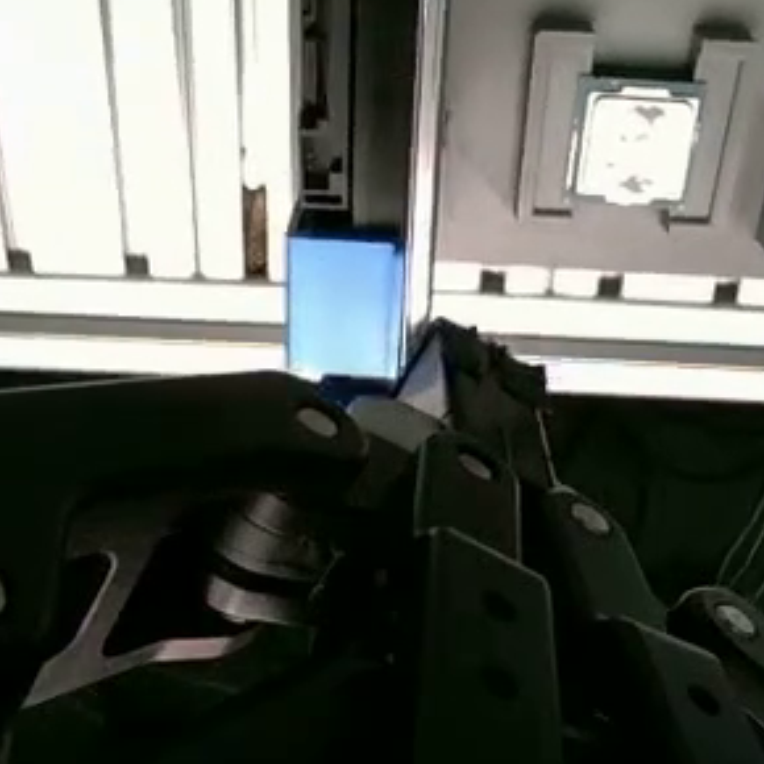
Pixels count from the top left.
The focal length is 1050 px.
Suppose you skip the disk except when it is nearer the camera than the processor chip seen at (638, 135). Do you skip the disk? no
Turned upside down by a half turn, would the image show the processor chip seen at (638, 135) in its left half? yes
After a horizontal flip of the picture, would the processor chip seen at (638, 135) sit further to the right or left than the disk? left
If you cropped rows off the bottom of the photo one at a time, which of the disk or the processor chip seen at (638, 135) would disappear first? the disk
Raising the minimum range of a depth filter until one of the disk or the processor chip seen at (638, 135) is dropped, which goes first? the disk
